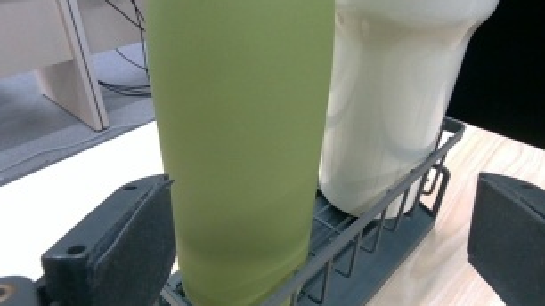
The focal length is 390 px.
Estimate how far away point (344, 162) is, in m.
0.255
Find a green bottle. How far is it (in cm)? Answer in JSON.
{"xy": [241, 4], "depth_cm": 10.9}
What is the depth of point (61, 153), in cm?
154.2
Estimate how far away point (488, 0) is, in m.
0.187
